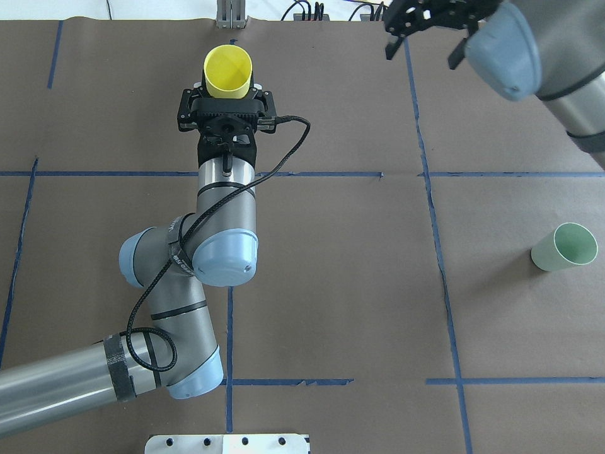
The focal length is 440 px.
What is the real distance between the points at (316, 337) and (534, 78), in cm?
53.5
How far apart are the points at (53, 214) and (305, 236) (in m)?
0.493
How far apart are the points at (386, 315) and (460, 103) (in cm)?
50.8
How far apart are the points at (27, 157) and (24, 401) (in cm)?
56.7
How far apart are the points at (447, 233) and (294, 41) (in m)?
0.546
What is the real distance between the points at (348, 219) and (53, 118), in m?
0.652
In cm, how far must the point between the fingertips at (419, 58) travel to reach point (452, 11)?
9.3
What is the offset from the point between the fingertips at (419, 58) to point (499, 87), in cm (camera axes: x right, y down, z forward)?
-0.6, 10.0, -19.5
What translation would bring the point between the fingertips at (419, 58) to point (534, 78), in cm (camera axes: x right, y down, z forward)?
0.7, 10.1, -22.3
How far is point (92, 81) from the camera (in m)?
0.974
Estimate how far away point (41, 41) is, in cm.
101.6
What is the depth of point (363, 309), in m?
0.799
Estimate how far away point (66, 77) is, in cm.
97.2
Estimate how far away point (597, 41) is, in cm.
35.2
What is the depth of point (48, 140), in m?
0.926
